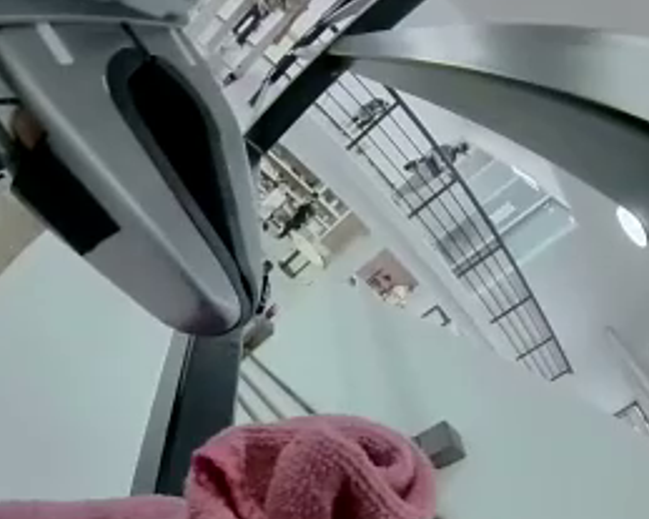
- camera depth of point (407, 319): 231.8 cm
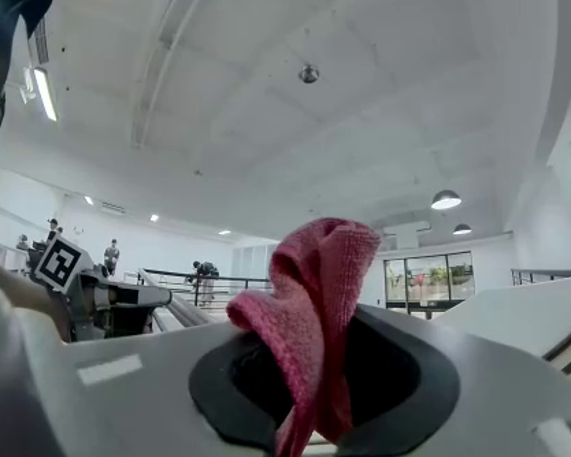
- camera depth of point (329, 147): 358.4 cm
